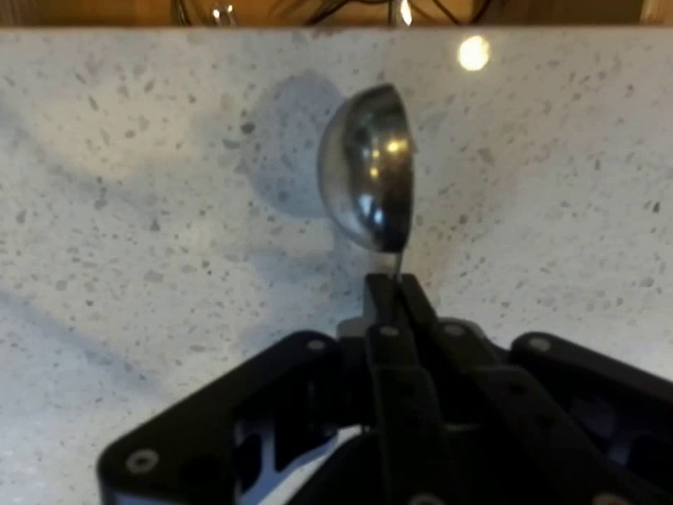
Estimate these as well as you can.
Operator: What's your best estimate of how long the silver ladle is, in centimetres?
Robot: approximately 4.2 cm
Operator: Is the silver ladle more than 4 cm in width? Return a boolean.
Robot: false
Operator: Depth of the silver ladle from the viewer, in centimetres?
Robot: approximately 13.0 cm
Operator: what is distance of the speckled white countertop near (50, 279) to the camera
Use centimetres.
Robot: approximately 15.1 cm
